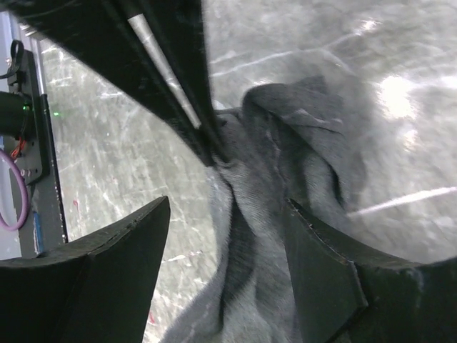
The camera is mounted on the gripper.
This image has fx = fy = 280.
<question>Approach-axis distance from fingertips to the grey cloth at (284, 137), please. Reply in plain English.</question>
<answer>Approx. 2 in.</answer>
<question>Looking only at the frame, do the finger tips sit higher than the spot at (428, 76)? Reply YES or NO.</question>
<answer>NO.</answer>
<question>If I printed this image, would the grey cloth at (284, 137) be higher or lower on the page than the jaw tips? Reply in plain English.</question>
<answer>The grey cloth at (284, 137) is higher in the image.</answer>
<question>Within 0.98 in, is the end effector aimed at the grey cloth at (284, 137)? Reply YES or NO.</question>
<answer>NO</answer>
